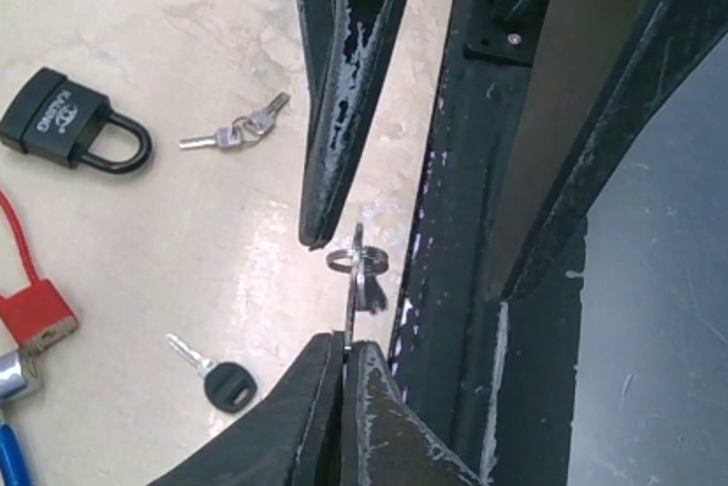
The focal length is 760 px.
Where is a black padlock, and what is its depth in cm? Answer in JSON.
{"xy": [55, 117], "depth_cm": 47.2}
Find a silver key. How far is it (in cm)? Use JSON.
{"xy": [227, 138], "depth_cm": 50.5}
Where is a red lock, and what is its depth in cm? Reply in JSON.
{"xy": [41, 319], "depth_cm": 42.2}
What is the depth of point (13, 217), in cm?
46.2
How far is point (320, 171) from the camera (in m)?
0.12
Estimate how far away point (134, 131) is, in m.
0.49
